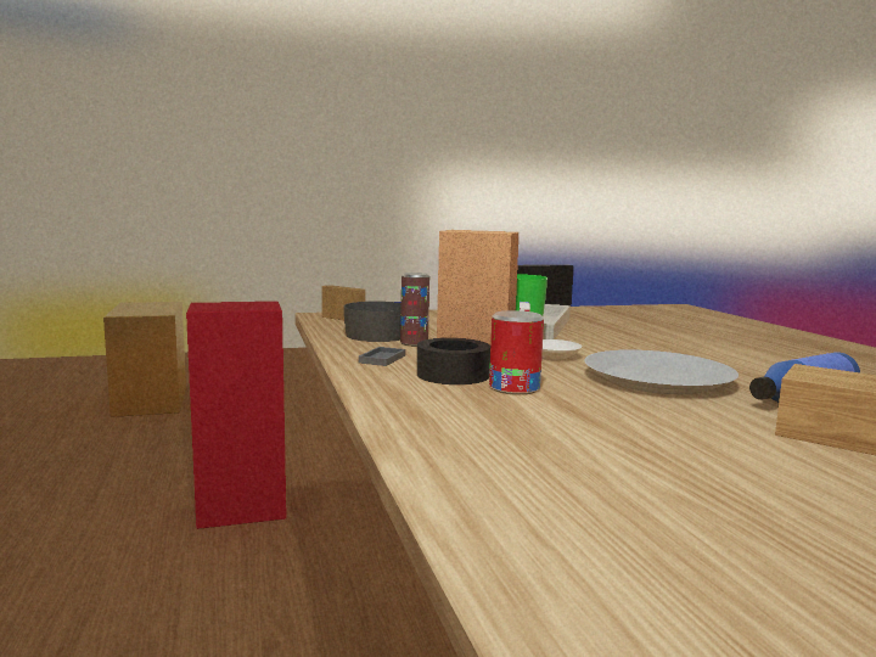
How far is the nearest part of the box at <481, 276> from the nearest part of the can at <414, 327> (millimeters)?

57 millimeters

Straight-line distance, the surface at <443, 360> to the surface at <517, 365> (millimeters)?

115 millimeters

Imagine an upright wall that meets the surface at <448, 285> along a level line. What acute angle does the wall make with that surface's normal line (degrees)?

90 deg

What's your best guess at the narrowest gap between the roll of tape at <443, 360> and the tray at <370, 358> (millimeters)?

60 millimeters

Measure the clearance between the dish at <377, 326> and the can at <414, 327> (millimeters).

11 millimeters

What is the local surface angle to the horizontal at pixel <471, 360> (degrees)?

90 deg

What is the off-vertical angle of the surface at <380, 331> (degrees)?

6 deg

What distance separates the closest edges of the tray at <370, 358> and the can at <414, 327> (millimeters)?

73 millimeters

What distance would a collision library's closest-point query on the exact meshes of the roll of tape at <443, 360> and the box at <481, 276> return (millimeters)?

23 millimeters

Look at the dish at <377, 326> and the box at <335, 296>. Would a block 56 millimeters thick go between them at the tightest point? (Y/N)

Y

